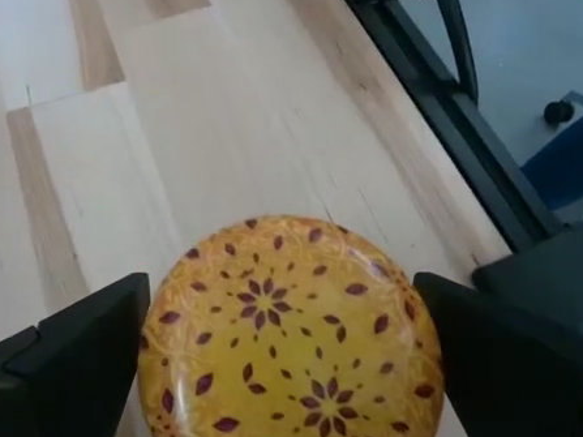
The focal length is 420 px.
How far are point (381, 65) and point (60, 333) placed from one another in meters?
0.153

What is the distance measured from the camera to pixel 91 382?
0.072 m

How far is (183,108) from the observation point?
152 mm

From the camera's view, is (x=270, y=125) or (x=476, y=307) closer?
(x=476, y=307)

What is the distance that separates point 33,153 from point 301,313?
0.111 metres

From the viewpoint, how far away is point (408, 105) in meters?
0.168

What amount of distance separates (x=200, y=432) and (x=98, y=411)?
0.019m

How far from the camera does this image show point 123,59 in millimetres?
157

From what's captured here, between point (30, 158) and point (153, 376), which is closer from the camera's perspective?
point (153, 376)

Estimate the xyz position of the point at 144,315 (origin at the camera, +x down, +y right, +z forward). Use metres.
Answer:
(0.024, -0.036, 0.100)

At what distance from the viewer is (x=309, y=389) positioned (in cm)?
8.1

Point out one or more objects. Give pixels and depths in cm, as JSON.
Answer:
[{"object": "orange holder", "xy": [288, 335], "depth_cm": 8.4}, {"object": "black frame rail", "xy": [438, 102], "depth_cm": 17.1}]

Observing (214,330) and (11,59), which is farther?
(11,59)

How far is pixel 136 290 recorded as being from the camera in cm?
9.3

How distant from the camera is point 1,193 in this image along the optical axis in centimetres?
12.8

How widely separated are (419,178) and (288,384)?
3.89 inches

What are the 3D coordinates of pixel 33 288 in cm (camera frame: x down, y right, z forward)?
(2.1, -7.7, 11.8)

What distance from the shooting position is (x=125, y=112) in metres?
0.147
